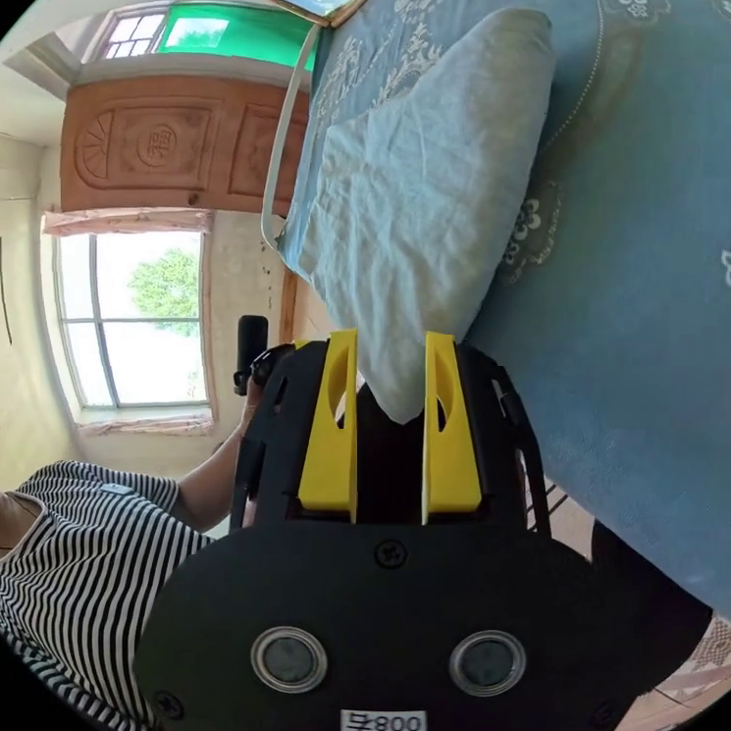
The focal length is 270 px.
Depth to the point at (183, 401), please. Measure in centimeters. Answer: Approximately 387.8cm.
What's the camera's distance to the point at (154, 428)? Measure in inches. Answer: Approximately 136.1in.
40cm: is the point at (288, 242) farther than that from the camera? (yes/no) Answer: Yes.
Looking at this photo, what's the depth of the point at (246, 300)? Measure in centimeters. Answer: Approximately 329.6cm.
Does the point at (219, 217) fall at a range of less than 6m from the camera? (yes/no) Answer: Yes.
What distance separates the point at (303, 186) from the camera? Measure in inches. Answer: Approximately 30.4in.
